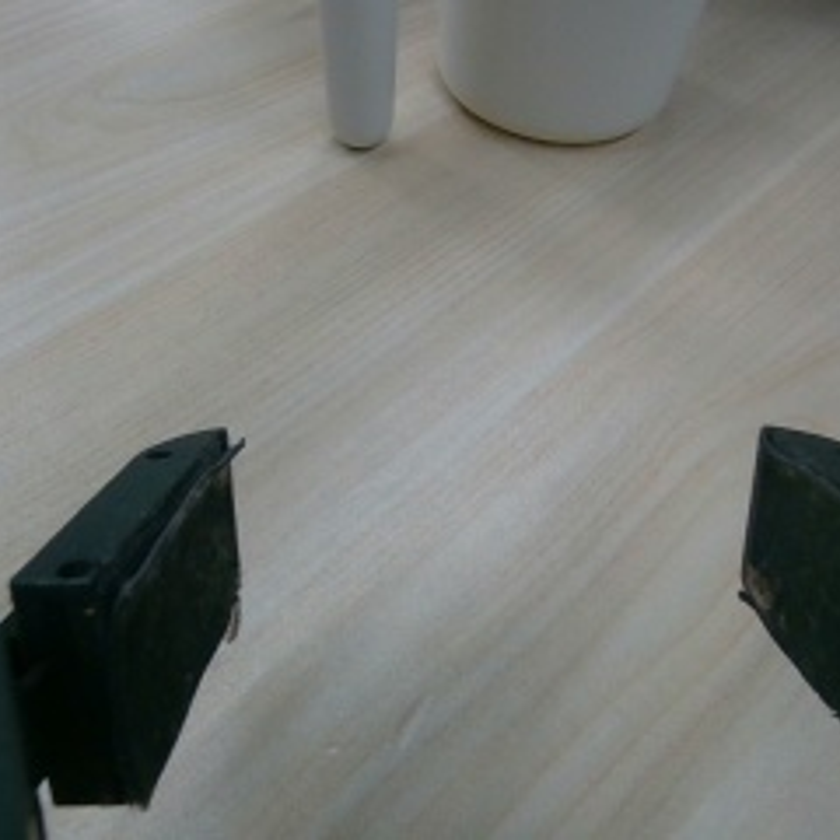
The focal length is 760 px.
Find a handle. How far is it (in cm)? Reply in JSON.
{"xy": [355, 117], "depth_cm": 19.9}
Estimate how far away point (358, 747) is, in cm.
12.1
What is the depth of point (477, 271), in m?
0.186
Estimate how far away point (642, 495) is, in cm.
15.2
